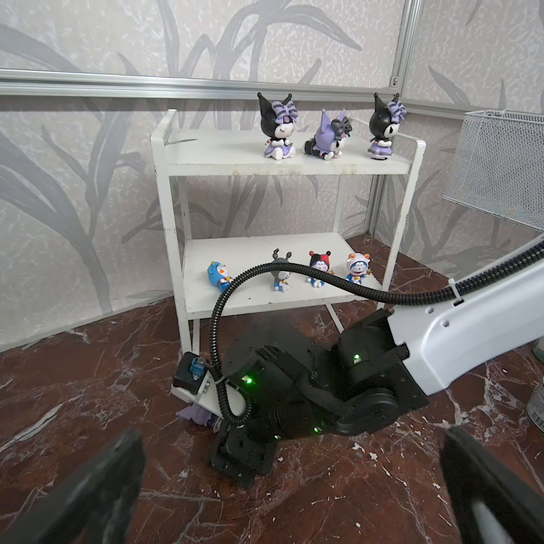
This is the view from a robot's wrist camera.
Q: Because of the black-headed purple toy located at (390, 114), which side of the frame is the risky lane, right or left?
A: right
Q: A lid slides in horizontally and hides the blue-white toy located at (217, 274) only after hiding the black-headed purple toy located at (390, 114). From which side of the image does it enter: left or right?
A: right
